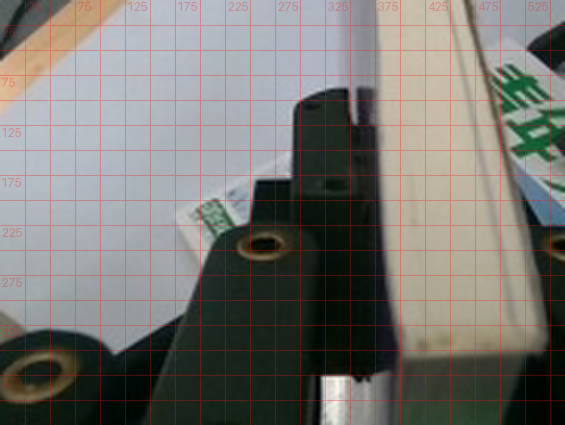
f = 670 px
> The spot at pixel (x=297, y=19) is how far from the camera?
49.2 cm
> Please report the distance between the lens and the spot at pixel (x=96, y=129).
44.8 cm
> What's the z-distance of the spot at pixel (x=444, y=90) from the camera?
6.4 cm
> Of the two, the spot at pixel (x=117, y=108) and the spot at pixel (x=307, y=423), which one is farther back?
the spot at pixel (x=117, y=108)
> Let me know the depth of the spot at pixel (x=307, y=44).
47.6 cm
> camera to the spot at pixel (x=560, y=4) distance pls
47.9 cm
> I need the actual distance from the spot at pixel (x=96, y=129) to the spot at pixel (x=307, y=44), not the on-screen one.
15.9 cm
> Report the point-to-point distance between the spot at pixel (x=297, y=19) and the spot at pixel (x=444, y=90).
44.9 cm
